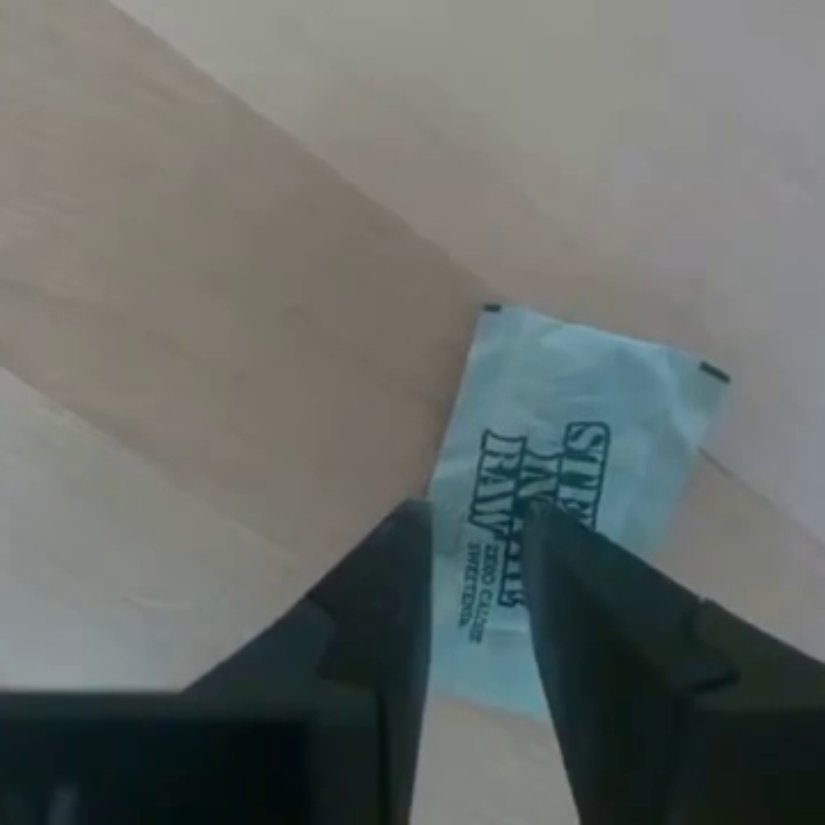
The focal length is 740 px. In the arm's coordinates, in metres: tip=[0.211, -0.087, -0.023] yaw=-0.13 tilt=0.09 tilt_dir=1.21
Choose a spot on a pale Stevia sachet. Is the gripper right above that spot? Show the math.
Pale Stevia sachet: at (562, 491)
Spot straight below the gripper: (482, 535)
Offset right in the picture: about 0.011 m
Offset up in the picture: about 0.008 m
Picture right, in the arm's axes = (cos(yaw), sin(yaw)) = (cos(-0.13), sin(-0.13)) = (0.992, -0.130)
Picture up, in the arm's axes = (-sin(yaw), cos(yaw)) = (0.130, 0.992)
Move = offset right * picture right + offset up * picture up = 0.011 * (0.992, -0.130) + 0.008 * (0.130, 0.992) = (0.012, 0.007) m
Goal = tip + move = (0.211, -0.087) + (0.012, 0.007) = (0.223, -0.080) m
Distance to move = sqrt(0.012^2 + 0.007^2) = 0.014 m
Lined up (within 0.02 m)? 0.014 < 0.02, so yes
